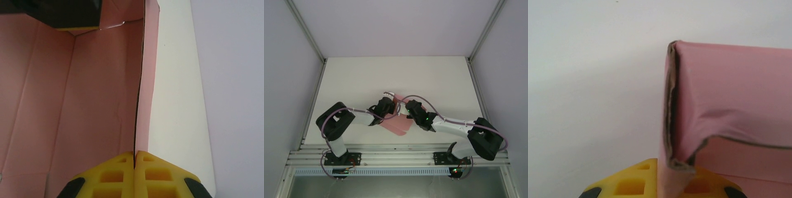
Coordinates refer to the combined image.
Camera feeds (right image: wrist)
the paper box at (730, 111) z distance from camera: 5.6 inches
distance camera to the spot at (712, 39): 7.9 inches
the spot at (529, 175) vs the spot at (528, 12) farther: the spot at (528, 12)
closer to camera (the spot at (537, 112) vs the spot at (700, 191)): the spot at (700, 191)
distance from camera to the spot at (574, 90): 6.4 inches
